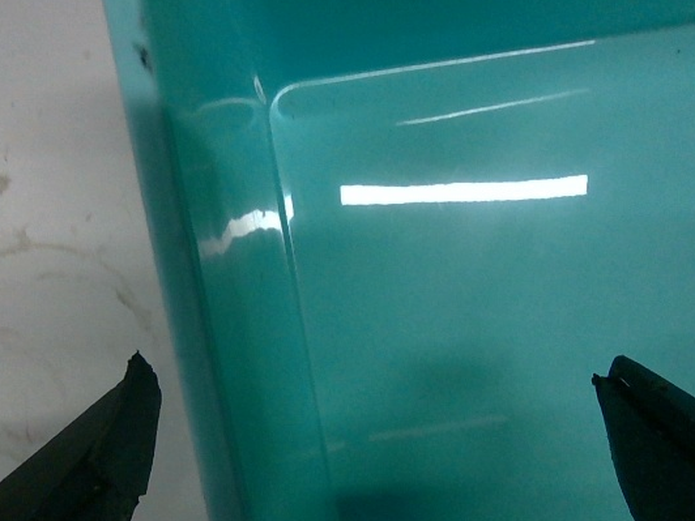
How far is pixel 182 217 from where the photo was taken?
0.066m

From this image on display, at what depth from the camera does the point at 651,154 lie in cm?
16.4

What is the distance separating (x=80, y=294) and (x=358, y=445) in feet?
0.303

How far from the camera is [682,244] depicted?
0.164 metres

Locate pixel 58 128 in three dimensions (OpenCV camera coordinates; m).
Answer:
(-0.085, -0.039, 0.153)

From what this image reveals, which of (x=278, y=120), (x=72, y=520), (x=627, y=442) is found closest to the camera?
(x=72, y=520)

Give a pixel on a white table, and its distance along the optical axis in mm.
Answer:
[12, 176], 152 mm

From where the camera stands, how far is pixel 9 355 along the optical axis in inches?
5.87

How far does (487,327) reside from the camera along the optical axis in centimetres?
15.9

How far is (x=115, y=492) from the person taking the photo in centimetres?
8.1

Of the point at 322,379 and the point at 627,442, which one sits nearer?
the point at 627,442

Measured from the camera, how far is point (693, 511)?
8.1 cm

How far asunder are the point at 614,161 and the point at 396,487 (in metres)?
0.119

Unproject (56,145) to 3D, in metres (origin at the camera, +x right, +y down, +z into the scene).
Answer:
(-0.085, -0.034, 0.153)

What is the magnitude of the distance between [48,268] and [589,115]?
167 mm

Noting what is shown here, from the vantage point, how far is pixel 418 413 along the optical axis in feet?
0.515

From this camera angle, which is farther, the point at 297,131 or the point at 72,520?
the point at 297,131

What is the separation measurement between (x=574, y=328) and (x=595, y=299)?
1.1cm
